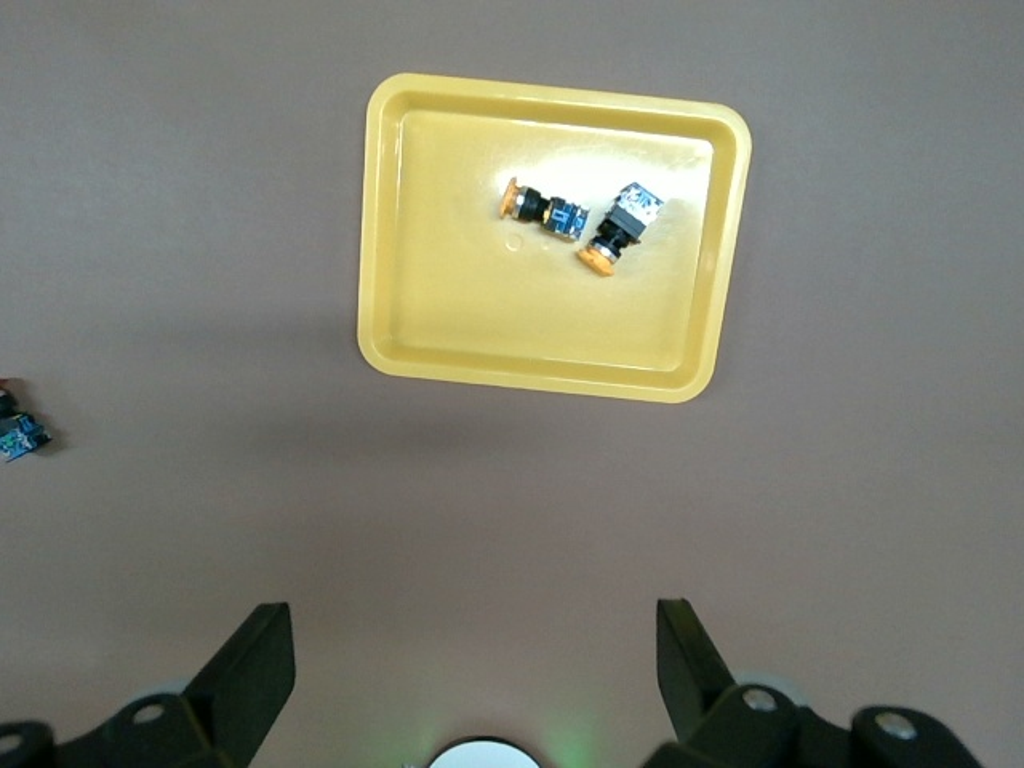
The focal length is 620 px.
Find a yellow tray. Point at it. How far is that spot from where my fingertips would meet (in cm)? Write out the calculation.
Where the fingertips would meet: pixel (474, 612), depth ≈ 16.4 cm
Yellow tray: pixel (474, 296), depth ≈ 59.0 cm
Ahead = object depth − fingertip depth = 59.0 − 16.4 = 42.6 cm
Right of the fingertips ≈ -2.8 cm
Down from the fingertips ≈ -14.5 cm
Straight-line distance = √(ahead² + right² + down²) = √(42.6² + (-2.8)² + (-14.5)²) = 45.1 cm
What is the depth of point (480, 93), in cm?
52.5
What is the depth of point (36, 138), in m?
0.568
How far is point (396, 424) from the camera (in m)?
0.619
